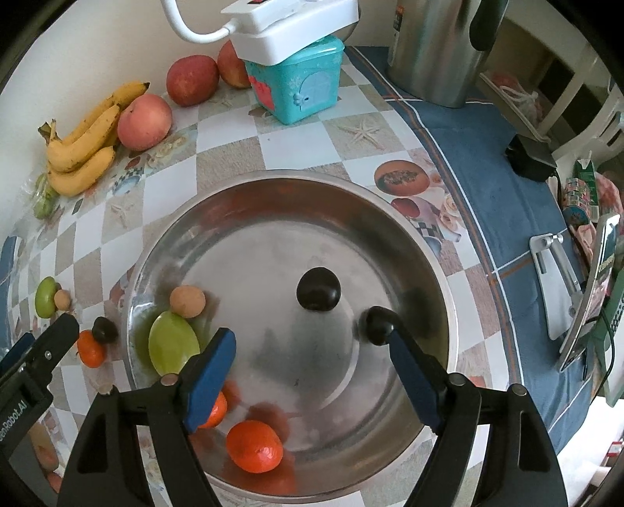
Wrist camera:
Q1. Depth of the spot at (373,383) from the viewer?
Options: 31 cm | 15 cm
A1. 15 cm

Q2. Could you check if the spot at (318,249) is closer to the camera than 30 cm?
Options: No | Yes
A2. Yes

Q3. What distance is there between the spot at (354,225) and the spot at (241,268)?
Options: 9 cm | 5 cm
A3. 9 cm

Q4. Need the closer of the spot at (245,240) and the spot at (397,229) to the camera.
Options: the spot at (245,240) | the spot at (397,229)
A4. the spot at (397,229)

Q5. What's the depth of the spot at (472,273) in this frame?
Options: 10 cm | 4 cm | 16 cm | 6 cm
A5. 16 cm

Q6. How far from the camera would you say the spot at (354,225) is?
Options: 4 cm | 8 cm | 33 cm | 16 cm
A6. 16 cm

Q7. Tell me how far into the scene the spot at (241,268) sits, measured from the camera.
Options: 17 cm | 7 cm | 11 cm
A7. 17 cm

